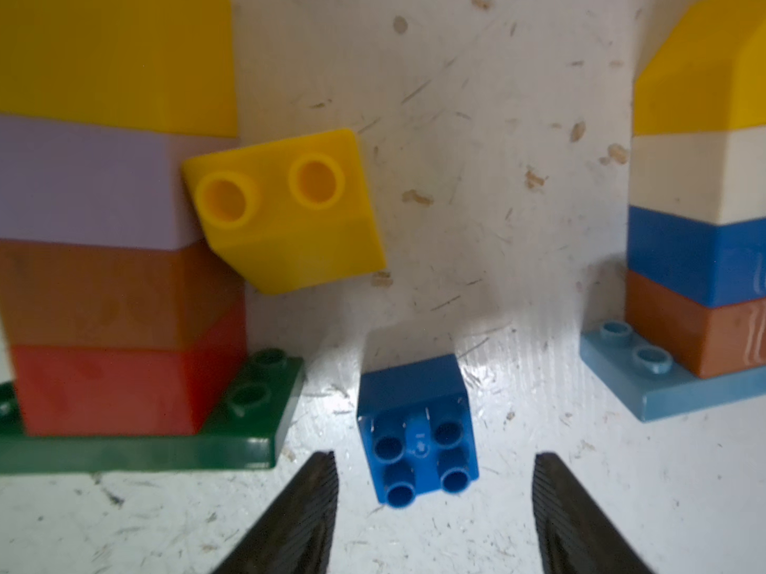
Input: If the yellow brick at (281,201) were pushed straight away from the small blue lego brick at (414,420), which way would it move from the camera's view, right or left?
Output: Left
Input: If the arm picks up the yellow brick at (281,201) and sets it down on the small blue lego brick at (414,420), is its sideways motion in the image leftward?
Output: No
